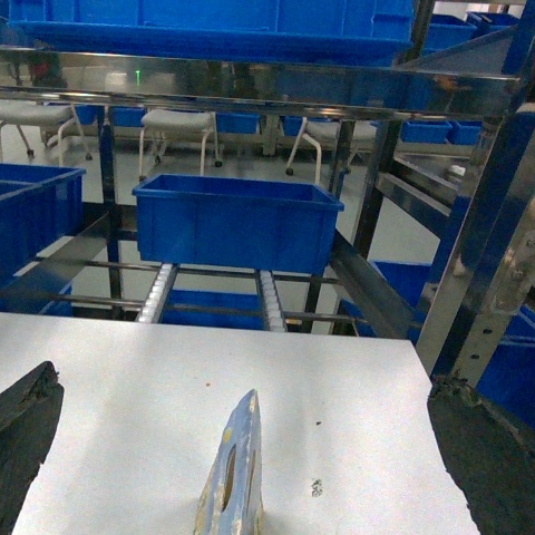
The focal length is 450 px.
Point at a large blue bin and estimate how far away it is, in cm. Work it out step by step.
Location: (195, 220)
Endpoints: (139, 215), (333, 230)
Span in the image = sqrt((333 - 139)^2 + (230 - 215)^2) = 195 px
True span: about 43.6 cm
Depth = focal length * true span / span in the image = 450 * 43.6 / 195 = 100.6 cm
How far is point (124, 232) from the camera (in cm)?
135.2
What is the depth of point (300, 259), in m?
1.023
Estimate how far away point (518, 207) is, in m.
0.523
